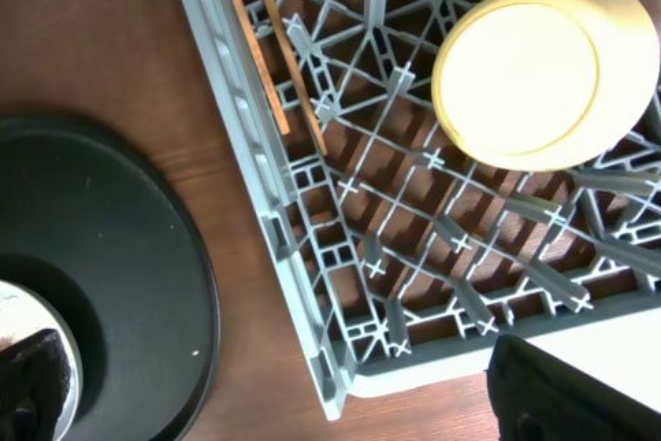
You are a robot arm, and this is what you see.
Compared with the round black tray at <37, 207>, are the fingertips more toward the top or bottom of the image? Bottom
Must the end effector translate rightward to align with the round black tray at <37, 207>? No
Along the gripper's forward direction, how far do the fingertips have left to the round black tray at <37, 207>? 30.6cm
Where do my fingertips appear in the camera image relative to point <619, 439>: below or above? Above
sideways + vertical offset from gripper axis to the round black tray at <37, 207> 23.0cm left / 11.7cm down
